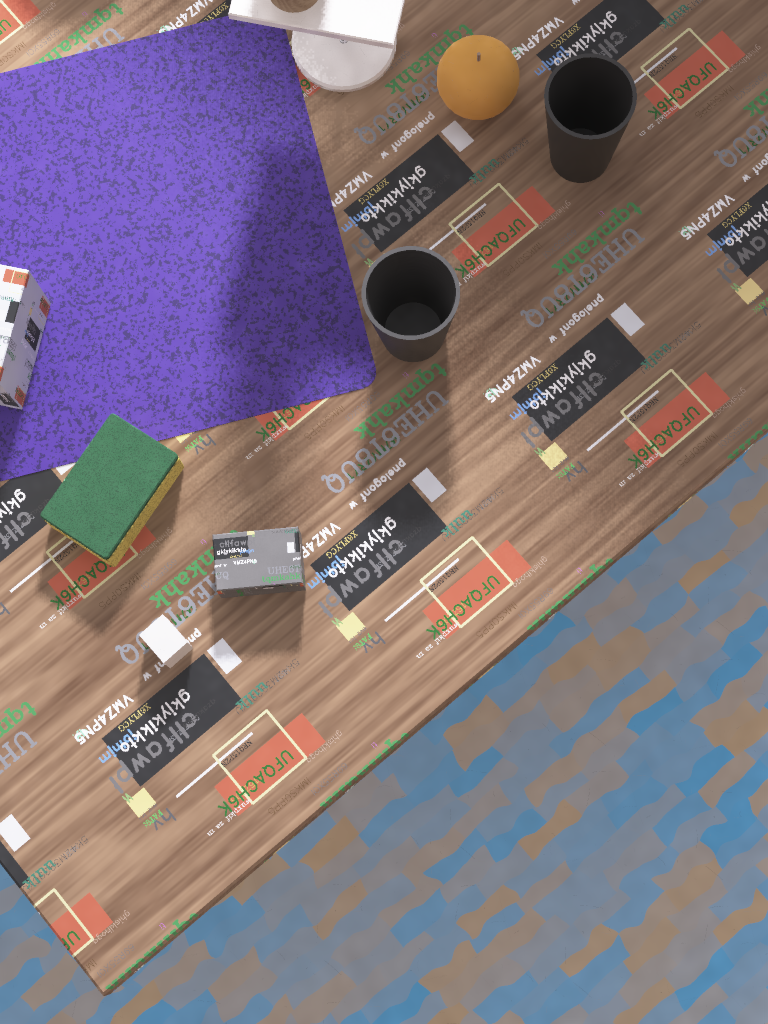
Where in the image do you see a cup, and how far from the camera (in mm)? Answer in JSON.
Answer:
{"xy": [411, 301], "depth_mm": 1333}

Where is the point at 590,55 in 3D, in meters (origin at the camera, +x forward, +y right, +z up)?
(1.265, 0.147, 0.325)

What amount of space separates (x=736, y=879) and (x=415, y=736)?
1.202ft

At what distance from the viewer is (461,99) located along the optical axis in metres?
1.325

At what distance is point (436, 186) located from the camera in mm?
1357

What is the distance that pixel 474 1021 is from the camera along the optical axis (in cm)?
183.7

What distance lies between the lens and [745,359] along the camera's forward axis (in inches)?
51.98

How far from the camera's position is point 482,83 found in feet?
4.317

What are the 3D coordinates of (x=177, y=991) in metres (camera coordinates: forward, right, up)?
(1.853, -0.215, -0.500)

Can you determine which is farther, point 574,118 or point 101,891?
point 574,118

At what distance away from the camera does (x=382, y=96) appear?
1375 millimetres

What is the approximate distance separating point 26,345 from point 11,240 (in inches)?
4.02

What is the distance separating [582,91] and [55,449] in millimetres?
471

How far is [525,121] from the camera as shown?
1.366m

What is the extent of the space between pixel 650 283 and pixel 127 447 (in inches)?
16.07

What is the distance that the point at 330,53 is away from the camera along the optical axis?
4.511ft

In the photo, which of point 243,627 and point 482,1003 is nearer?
point 243,627

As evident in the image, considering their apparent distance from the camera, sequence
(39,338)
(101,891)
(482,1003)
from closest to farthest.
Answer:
(101,891), (39,338), (482,1003)
